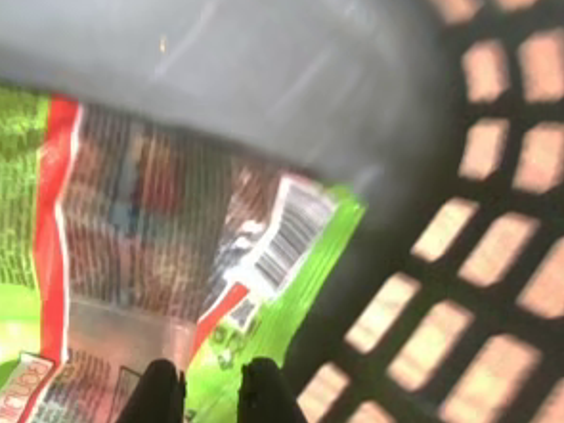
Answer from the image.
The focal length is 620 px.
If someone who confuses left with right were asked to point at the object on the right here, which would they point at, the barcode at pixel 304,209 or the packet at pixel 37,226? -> the packet
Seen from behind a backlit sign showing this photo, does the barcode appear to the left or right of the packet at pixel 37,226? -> left
